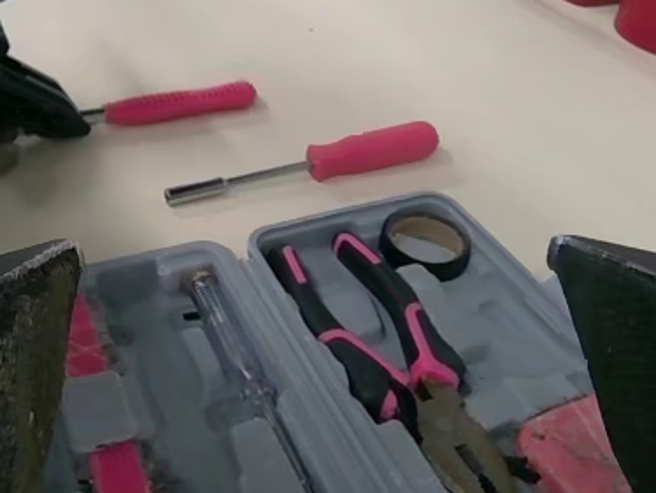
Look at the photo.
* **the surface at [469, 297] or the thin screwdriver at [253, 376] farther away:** surface at [469, 297]
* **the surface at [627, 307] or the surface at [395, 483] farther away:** surface at [395, 483]
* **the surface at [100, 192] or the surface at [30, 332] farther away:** surface at [100, 192]
